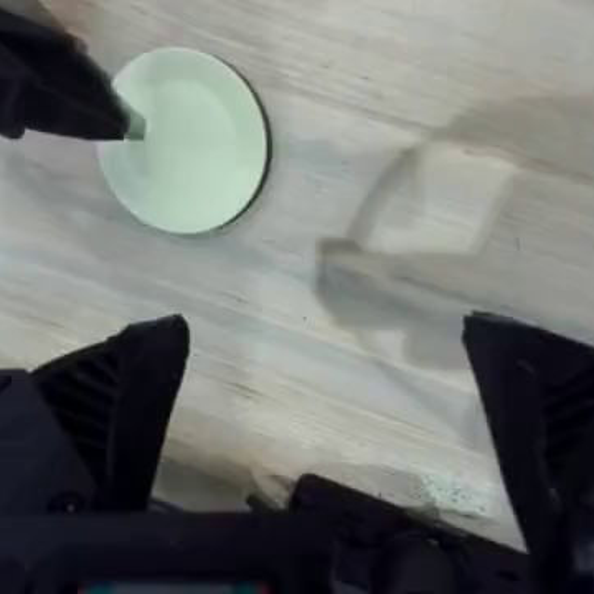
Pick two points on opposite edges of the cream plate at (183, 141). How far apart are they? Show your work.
Real size ≈ 11.4 cm
Opposite edges: (164, 230), (208, 55)
Size in pixels = √((208 - 164)² + (230 - 55)²) = 180 px
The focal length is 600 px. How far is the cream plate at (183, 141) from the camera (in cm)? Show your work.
Depth = focal length × real size / size in pixels = 600 × 11.4 / 180 = 38.0 cm
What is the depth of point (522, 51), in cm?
33.8
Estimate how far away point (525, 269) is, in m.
0.366
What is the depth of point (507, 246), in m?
0.365
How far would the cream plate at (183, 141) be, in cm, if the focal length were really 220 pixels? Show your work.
Depth = focal length × real size / size in pixels = 220 × 11.4 / 180 = 13.9 cm
